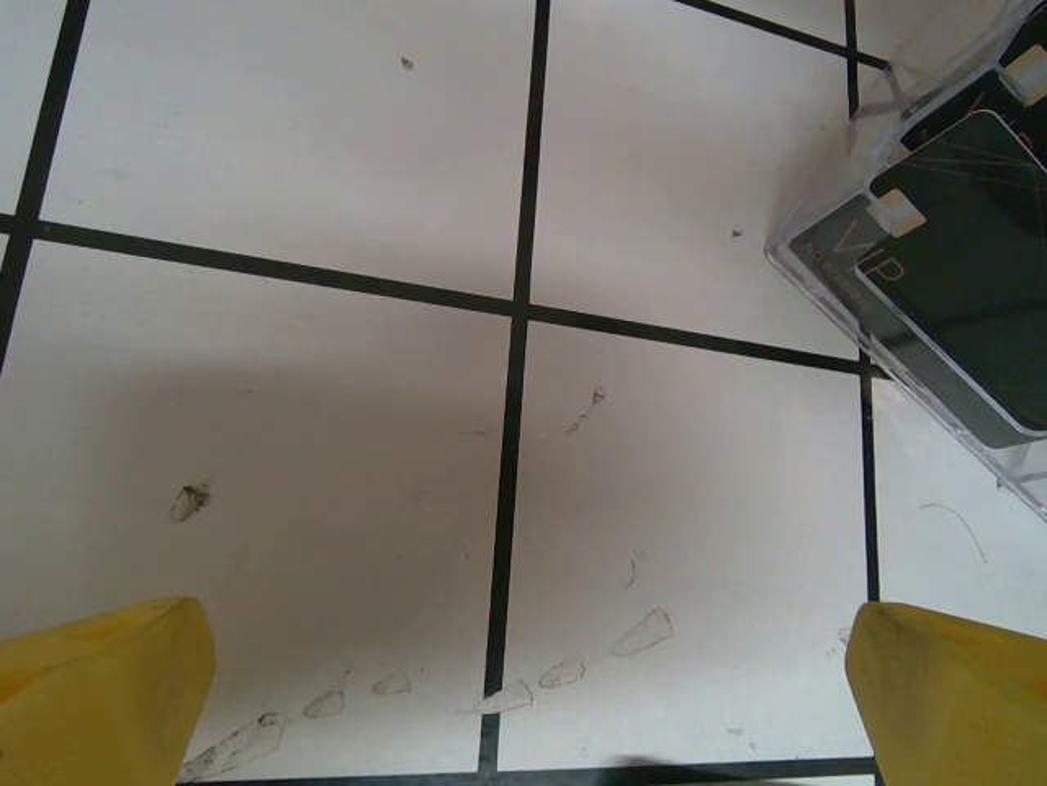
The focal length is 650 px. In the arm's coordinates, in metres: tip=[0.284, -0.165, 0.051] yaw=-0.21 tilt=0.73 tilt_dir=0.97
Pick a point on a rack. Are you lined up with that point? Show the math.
Rack: pixel (892, 354)
Where the gripper would land, going straight down: (459, 602)
Gap right in the picture ≈ 0.119 m
Gap up in the picture ≈ 0.062 m
Picture right, in the arm's axes = (cos(yaw), sin(yaw)) = (cos(-0.21), sin(-0.21)) = (0.978, -0.208)
Picture up, in the arm's axes = (-sin(yaw), cos(yaw)) = (0.208, 0.978)
Move = gap right × picture right + gap up × picture up = 0.119 × (0.978, -0.208) + 0.062 × (0.208, 0.978) = (0.129, 0.036) m
Target = tip + move = (0.284, -0.165) + (0.129, 0.036) = (0.413, -0.129) m
Length of the move = √(0.129² + 0.036²) = 0.134 m
Lined up (within 0.02 m)? 0.134 ≥ 0.02, so no
